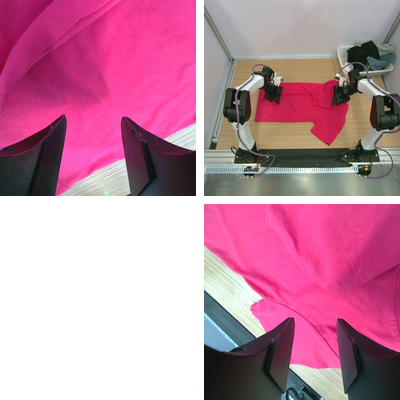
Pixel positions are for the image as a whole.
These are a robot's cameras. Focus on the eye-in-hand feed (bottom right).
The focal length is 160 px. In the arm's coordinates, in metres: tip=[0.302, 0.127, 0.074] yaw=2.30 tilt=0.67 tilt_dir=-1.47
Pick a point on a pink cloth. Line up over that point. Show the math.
Pink cloth: pixel (350, 253)
Where the gripper would land: (342, 297)
Gap right in the picture ≈ 0.008 m
Gap up in the picture ≈ 0.054 m
Picture right, in the arm's axes = (cos(yaw), sin(yaw)) = (cos(2.30), sin(2.30)) = (-0.666, 0.746)
Picture up, in the arm's axes = (-sin(yaw), cos(yaw)) = (-0.746, -0.666)
Move = gap right × picture right + gap up × picture up = 0.008 × (-0.666, 0.746) + 0.054 × (-0.746, -0.666) = (-0.046, -0.030) m
Target = tip + move = (0.302, 0.127) + (-0.046, -0.030) = (0.256, 0.097) m
Length of the move = √((-0.046)² + (-0.030)²) = 0.055 m
Lined up before moving (within 0.02 m)? 0.055 ≥ 0.02, so no
